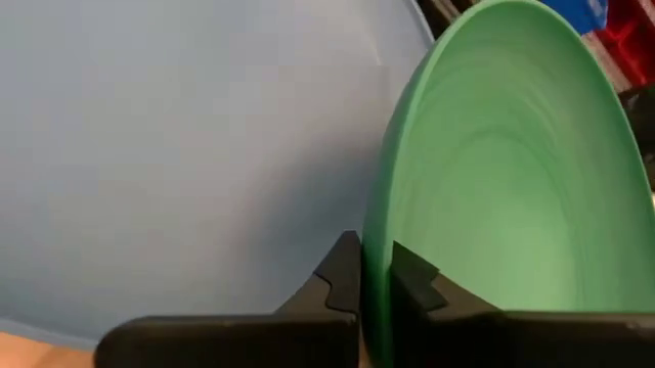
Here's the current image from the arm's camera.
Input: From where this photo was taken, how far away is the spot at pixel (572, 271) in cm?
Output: 18
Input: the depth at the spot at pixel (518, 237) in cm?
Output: 17
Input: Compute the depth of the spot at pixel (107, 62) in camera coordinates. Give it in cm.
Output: 12
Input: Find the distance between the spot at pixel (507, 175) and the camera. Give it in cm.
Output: 17
